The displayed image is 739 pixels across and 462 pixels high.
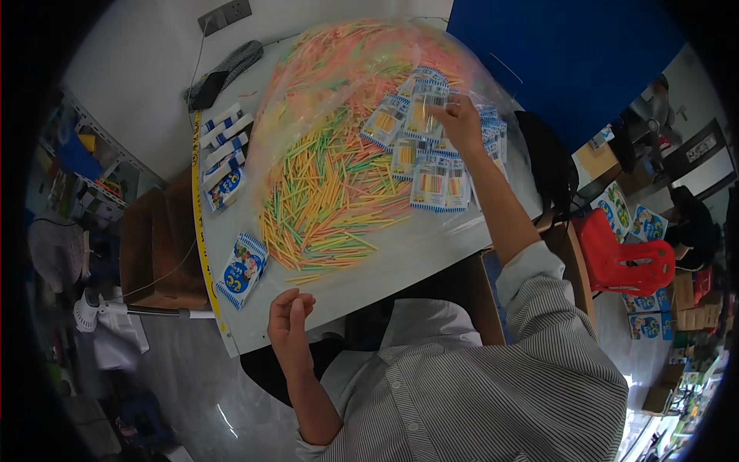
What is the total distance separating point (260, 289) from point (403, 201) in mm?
295

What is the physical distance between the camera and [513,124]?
1.393 feet

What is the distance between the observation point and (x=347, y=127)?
42.4cm

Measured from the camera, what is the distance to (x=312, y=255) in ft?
1.239

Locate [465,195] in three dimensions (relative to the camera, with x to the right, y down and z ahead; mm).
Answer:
(147, -85, 419)

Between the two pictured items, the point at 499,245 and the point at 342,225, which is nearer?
the point at 499,245

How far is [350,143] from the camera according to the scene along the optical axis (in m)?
0.431

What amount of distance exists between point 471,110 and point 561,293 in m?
0.277

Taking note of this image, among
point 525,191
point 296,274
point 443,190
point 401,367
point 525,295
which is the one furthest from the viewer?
point 525,191

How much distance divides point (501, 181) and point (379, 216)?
208 millimetres

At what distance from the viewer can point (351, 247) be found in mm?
388

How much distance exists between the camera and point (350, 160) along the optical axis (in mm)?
426

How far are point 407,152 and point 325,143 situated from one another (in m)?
0.164

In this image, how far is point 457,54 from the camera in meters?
0.400

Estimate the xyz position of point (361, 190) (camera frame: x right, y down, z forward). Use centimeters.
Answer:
(-4.5, -9.0, 41.2)

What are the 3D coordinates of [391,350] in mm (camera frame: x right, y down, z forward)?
(11, 205, 408)

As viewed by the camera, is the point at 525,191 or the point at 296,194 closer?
the point at 296,194

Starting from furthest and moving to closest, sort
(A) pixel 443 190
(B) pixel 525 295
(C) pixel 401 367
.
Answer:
1. (A) pixel 443 190
2. (C) pixel 401 367
3. (B) pixel 525 295

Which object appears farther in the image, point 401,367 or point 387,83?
point 387,83

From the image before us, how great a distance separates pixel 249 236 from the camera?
14.44 inches

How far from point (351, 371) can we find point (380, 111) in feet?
1.757

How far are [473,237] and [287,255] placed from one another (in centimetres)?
33.0

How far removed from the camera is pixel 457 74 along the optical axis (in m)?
0.407
